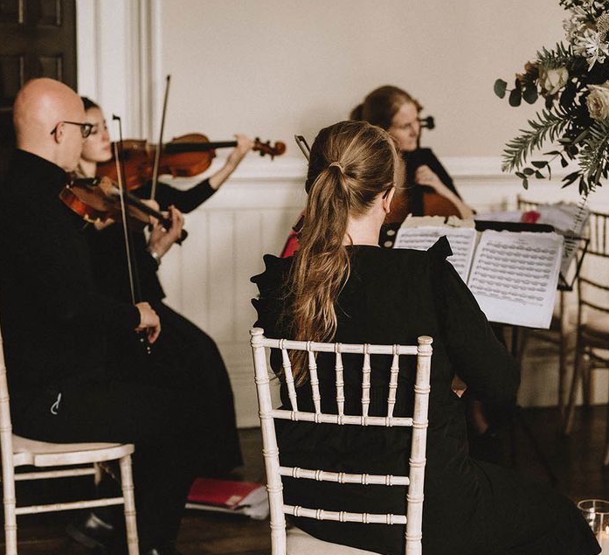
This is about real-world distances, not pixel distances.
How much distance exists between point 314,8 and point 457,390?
7.97 feet

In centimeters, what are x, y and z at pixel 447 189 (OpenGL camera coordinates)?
(58, 35, -376)

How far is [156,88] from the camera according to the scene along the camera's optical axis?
3718 mm

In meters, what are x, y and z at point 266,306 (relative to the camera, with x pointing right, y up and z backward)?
(-0.07, -0.06, -1.83)

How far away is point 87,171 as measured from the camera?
10.7 feet

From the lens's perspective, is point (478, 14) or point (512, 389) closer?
point (512, 389)

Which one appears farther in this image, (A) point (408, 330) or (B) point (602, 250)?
(B) point (602, 250)

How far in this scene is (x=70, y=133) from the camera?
2.57 metres

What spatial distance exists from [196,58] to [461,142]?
4.08 feet

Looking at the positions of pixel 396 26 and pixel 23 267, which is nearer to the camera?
pixel 23 267

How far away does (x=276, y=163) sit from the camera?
154 inches

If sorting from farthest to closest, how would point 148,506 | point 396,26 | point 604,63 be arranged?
1. point 396,26
2. point 148,506
3. point 604,63

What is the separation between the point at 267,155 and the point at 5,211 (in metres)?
1.72

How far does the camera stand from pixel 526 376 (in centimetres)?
431

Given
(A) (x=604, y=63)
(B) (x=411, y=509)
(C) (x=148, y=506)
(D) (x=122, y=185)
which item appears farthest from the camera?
(D) (x=122, y=185)

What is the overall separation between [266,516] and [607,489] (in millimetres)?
1218

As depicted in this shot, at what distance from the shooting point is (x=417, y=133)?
3.67 metres

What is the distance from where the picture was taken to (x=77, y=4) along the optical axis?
367cm

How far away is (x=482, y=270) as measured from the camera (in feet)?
8.81

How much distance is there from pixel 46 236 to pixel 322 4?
2033 mm

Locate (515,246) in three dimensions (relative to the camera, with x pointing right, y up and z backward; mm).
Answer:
(608, 88, -2696)

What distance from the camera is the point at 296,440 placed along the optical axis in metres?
1.79

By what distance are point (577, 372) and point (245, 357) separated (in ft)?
4.58
